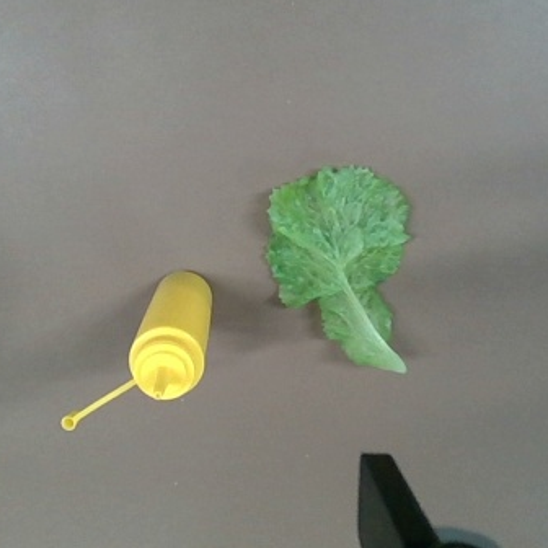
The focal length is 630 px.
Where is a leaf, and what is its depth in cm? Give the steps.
Position in the image: (338, 219)
Edges: (335, 340), (340, 168)
Size in the image = √((340 − 335)² + (340 − 168)²) = 172 px
Actual size ≈ 13.7 cm
Distance = focal length × actual size ÷ size in the image = 630 × 13.7 ÷ 172 = 50.2 cm
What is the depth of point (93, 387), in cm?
55.4
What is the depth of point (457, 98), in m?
0.484
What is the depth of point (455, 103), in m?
0.485
